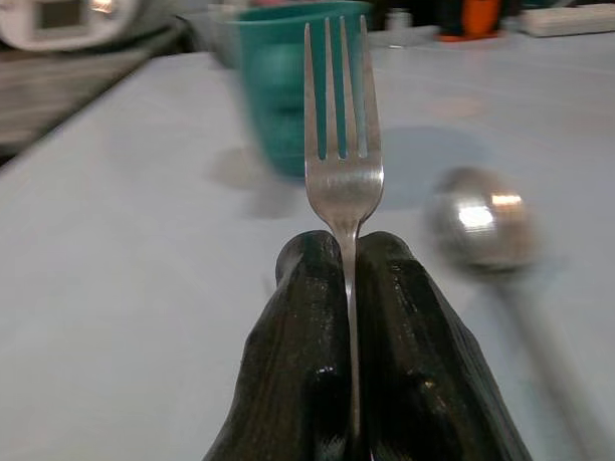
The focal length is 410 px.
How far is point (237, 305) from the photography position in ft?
0.545

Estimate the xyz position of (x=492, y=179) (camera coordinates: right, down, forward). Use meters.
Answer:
(0.074, -0.021, 0.163)

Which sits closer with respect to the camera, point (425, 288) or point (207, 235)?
point (425, 288)

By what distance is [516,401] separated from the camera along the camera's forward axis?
119 millimetres

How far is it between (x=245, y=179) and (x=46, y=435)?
16.4 centimetres

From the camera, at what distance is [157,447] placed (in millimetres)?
123

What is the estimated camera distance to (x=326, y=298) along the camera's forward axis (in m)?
0.068

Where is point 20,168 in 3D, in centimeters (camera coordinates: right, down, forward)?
(-22.8, -5.0, 32.0)

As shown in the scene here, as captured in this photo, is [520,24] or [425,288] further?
[520,24]

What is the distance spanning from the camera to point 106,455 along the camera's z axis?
123mm

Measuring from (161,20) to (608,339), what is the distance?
36.47 inches

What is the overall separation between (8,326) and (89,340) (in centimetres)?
4.2

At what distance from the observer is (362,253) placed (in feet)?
0.288

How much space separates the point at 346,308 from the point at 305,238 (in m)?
0.026

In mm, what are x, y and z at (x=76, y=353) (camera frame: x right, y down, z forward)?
(-88, 47, 156)

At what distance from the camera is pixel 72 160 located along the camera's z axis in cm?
32.0

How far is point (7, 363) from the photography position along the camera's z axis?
15.6 centimetres

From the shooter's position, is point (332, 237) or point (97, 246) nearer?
point (332, 237)

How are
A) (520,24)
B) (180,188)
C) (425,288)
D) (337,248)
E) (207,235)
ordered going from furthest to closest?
(520,24), (180,188), (207,235), (337,248), (425,288)

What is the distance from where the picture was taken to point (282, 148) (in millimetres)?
222

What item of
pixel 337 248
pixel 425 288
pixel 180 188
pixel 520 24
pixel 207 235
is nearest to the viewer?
pixel 425 288

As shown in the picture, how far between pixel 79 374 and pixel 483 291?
15.2 cm

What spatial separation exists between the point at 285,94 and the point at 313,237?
0.125 meters
